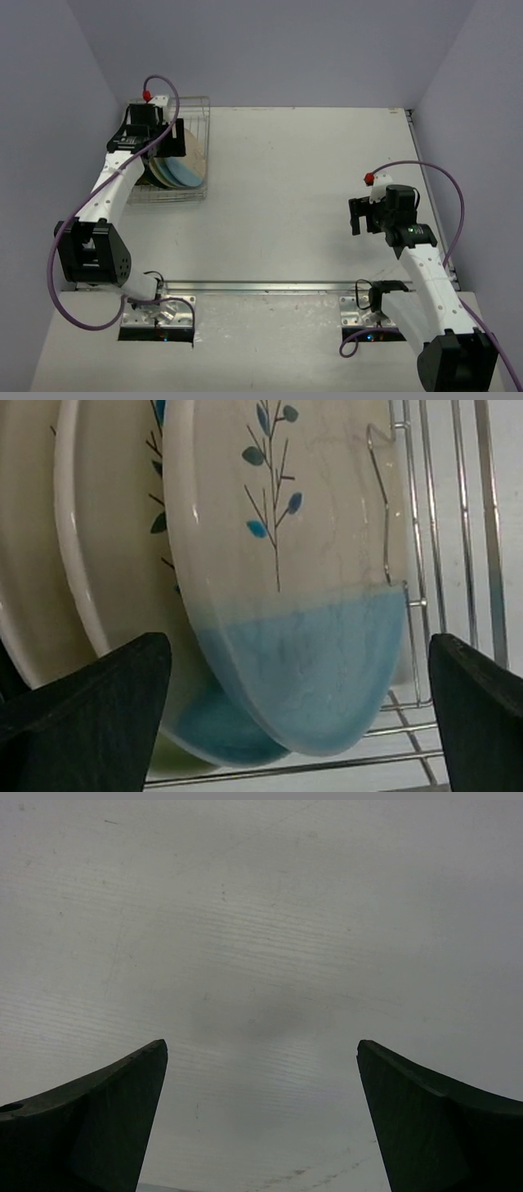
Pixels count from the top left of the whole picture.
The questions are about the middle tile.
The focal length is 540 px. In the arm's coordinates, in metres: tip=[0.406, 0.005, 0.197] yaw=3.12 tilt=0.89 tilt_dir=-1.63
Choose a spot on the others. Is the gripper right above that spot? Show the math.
Others: pixel (28, 482)
Going straight down, the gripper lands at: (297, 628)
Offset right in the image ≈ -0.077 m
Offset up in the image ≈ 0.046 m
Image right, in the arm's axes = (cos(yaw), sin(yaw)) = (cos(3.12), sin(3.12)) = (-1.000, 0.022)
Image up, in the arm's axes = (-sin(yaw), cos(yaw)) = (-0.022, -1.000)
Move = offset right × image right + offset up × image up = -0.077 × (-1.000, 0.022) + 0.046 × (-0.022, -1.000) = (0.076, -0.048) m
Goal = tip + move = (0.406, 0.005) + (0.076, -0.048) = (0.482, -0.043) m
Length of the move = √(0.076² + (-0.048)²) = 0.090 m
Lined up (within 0.02 m)? 0.090 ≥ 0.02, so no
